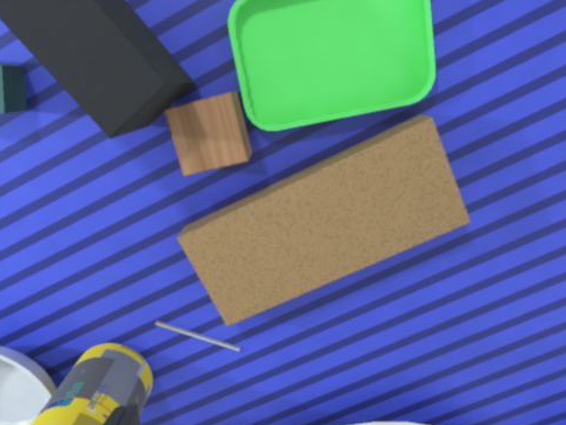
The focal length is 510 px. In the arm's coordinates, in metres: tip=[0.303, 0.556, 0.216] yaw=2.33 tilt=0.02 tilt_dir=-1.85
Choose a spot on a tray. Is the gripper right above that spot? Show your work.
Tray: at (332, 49)
Spot straight below the gripper: (312, 203)
Offset right in the picture ≈ 0.011 m
Offset up in the picture ≈ 0.081 m
Picture right, in the arm's axes = (cos(yaw), sin(yaw)) = (cos(2.33), sin(2.33)) = (-0.688, 0.725)
Picture up, in the arm's axes = (-sin(yaw), cos(yaw)) = (-0.725, -0.688)
Move = offset right * picture right + offset up * picture up = 0.011 * (-0.688, 0.725) + 0.081 * (-0.725, -0.688) = (-0.066, -0.048) m
Target = tip + move = (0.303, 0.556) + (-0.066, -0.048) = (0.237, 0.508) m
Length of the move = sqrt((-0.066)^2 + (-0.048)^2) = 0.082 m
Lined up (within 0.02 m)? 0.082 >= 0.02, so no
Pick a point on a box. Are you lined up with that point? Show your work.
Box: at (327, 221)
Spot straight below the gripper: (312, 203)
Offset right in the picture ≈ 0.009 m
Offset up in the picture ≈ -0.010 m
Picture right, in the arm's axes = (cos(yaw), sin(yaw)) = (cos(2.33), sin(2.33)) = (-0.688, 0.725)
Picture up, in the arm's axes = (-sin(yaw), cos(yaw)) = (-0.725, -0.688)
Move = offset right * picture right + offset up * picture up = 0.009 * (-0.688, 0.725) + (-0.010) * (-0.725, -0.688) = (0.001, 0.013) m
Target = tip + move = (0.303, 0.556) + (0.001, 0.013) = (0.304, 0.569) m
Length of the move = sqrt(0.001^2 + 0.013^2) = 0.013 m
Lined up (within 0.02 m)? 0.013 < 0.02, so yes
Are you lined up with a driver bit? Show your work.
Driver bit: at (197, 335)
Spot straight below the gripper: (312, 203)
Offset right in the picture ≈ -0.075 m
Offset up in the picture ≈ -0.096 m
Picture right, in the arm's axes = (cos(yaw), sin(yaw)) = (cos(2.33), sin(2.33)) = (-0.688, 0.725)
Picture up, in the arm's axes = (-sin(yaw), cos(yaw)) = (-0.725, -0.688)
Move = offset right * picture right + offset up * picture up = -0.075 * (-0.688, 0.725) + (-0.096) * (-0.725, -0.688) = (0.121, 0.012) m
Target = tip + move = (0.303, 0.556) + (0.121, 0.012) = (0.424, 0.568) m
Length of the move = sqrt(0.121^2 + 0.012^2) = 0.122 m
Lined up (within 0.02 m)? 0.122 >= 0.02, so no
